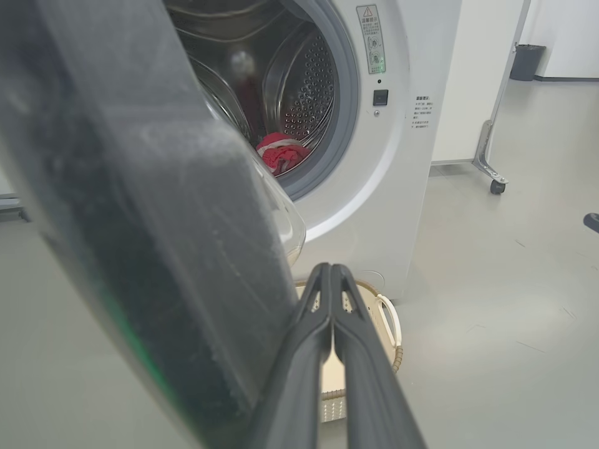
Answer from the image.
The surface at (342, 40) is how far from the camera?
approx. 394 millimetres

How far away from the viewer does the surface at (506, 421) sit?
approx. 559 millimetres

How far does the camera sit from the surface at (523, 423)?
approx. 557 millimetres

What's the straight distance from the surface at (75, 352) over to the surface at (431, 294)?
approx. 818 millimetres

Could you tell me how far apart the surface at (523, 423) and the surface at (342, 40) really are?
approx. 785 millimetres

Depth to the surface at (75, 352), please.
approx. 563 millimetres

